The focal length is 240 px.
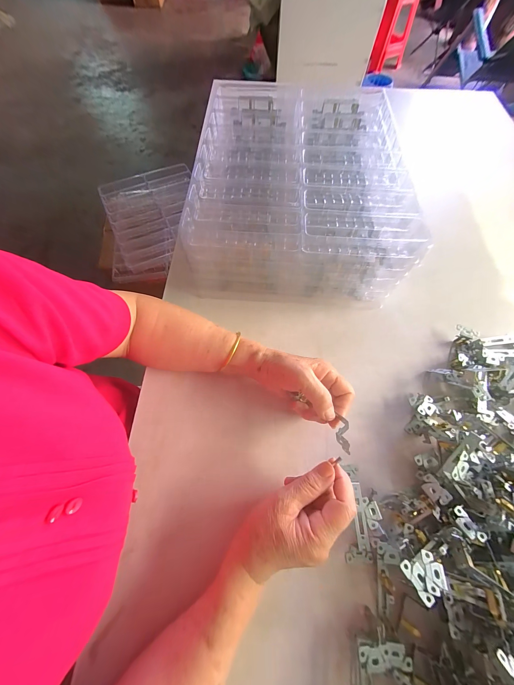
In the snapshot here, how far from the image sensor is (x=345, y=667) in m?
0.25

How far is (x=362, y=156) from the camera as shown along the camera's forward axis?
0.44 meters

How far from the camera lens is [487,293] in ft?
1.49

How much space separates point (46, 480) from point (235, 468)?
0.663ft

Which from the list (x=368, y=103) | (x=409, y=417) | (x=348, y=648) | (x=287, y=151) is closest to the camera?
(x=348, y=648)

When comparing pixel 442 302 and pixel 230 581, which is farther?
pixel 442 302

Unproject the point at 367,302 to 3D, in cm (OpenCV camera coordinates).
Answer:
(20.5, -7.3, 43.8)

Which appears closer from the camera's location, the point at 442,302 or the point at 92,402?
the point at 92,402

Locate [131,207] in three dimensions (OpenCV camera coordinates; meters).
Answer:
(-0.455, -0.489, 0.856)

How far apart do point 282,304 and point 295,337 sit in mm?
70

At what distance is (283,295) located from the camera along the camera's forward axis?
438mm

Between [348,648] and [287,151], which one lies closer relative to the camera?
[348,648]

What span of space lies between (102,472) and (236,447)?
0.17 metres

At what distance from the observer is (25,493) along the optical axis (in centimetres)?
17.0

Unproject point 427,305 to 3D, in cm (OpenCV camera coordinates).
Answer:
(32.3, -7.1, 44.7)

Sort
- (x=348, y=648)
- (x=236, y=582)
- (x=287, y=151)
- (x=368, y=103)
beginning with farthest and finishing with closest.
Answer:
(x=368, y=103) > (x=287, y=151) > (x=348, y=648) > (x=236, y=582)

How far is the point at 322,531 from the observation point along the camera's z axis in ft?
0.73

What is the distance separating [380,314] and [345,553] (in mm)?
361

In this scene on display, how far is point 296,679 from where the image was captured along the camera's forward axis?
0.25 meters

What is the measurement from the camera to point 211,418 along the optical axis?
1.156 ft

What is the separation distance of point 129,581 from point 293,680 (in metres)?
0.20

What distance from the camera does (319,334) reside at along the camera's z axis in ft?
1.34

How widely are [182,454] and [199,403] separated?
0.07 metres
